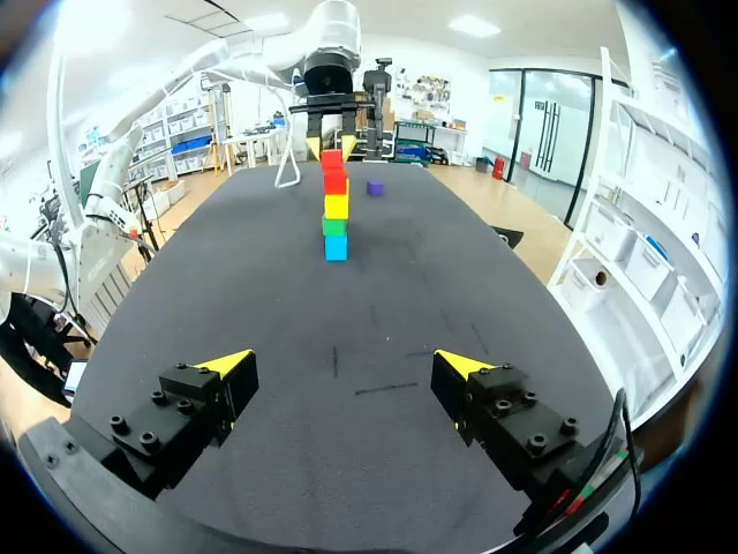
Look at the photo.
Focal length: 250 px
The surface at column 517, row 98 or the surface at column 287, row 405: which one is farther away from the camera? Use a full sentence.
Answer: Of the surface at column 517, row 98 and the surface at column 287, row 405, the more remote from the camera is the surface at column 517, row 98.
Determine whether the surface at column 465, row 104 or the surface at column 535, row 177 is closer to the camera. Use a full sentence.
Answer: Between the surface at column 465, row 104 and the surface at column 535, row 177, the one more in the foreground is the surface at column 535, row 177.
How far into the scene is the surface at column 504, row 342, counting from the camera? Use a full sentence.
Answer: The z-distance from the camera to the surface at column 504, row 342 is 23.5 cm.
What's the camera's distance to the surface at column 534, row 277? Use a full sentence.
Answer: The surface at column 534, row 277 appears at a camera distance of 33.0 cm.
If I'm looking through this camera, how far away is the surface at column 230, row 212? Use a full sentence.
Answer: Measured from the camera, the surface at column 230, row 212 is 48.1 cm away.
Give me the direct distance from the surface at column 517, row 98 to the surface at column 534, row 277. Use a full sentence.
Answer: Taking depth into account, the surface at column 517, row 98 and the surface at column 534, row 277 are 488.8 cm apart.
